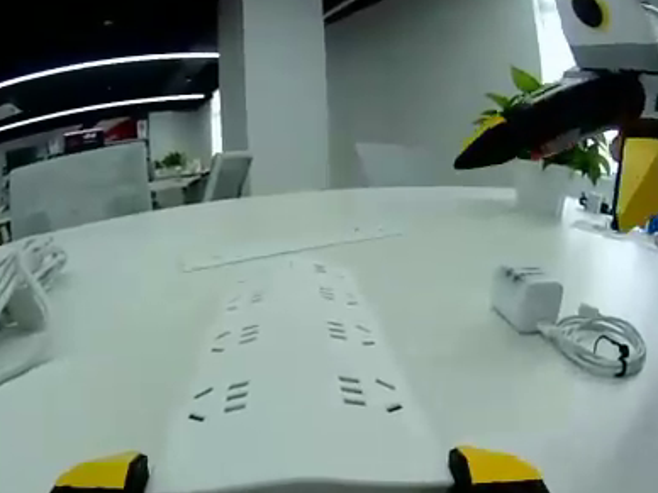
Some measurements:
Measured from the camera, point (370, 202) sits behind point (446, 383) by 25.4 inches.
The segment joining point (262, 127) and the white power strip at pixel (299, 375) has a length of 103.3 inches.
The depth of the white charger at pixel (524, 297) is 8.0 inches.
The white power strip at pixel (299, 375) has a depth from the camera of 4.6 inches.
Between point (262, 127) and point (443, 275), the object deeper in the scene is point (262, 127).
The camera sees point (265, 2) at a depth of 89.7 inches.
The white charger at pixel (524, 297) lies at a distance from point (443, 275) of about 4.7 inches.
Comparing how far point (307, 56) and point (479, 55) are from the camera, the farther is point (307, 56).
